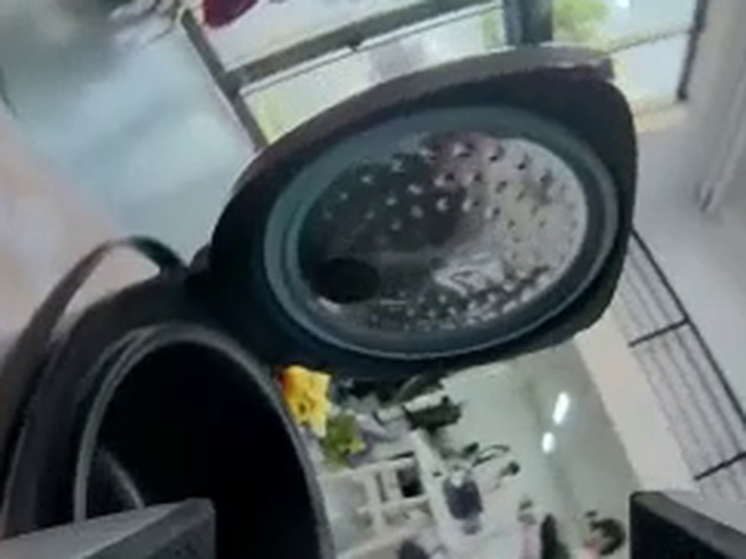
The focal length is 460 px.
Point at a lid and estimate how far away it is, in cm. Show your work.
Location: (443, 222)
Edge pixels: (197, 267), (633, 179)
Span in the image = √((633 - 197)² + (267 - 179)²) = 445 px
Real span ≈ 26.8 cm
Distance = focal length · real span / span in the image = 460 · 26.8 / 445 = 27.7 cm
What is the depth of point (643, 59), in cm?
420.3
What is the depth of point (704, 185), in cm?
536.3
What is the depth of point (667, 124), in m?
4.614
